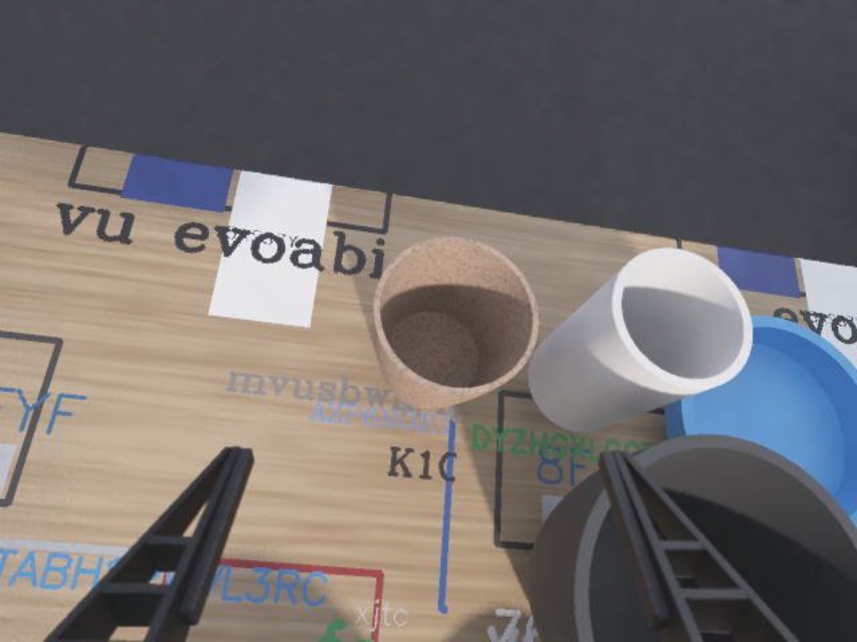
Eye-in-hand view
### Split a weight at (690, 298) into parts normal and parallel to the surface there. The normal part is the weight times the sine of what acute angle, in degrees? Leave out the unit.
0

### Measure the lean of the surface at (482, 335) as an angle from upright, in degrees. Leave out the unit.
8

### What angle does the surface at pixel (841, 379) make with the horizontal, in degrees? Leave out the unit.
84

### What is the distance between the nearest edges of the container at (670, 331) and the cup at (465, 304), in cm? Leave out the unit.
1.5

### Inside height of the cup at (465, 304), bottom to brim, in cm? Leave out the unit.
4.6

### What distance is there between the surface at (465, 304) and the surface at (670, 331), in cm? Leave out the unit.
7.1

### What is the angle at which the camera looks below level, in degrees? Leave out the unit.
68

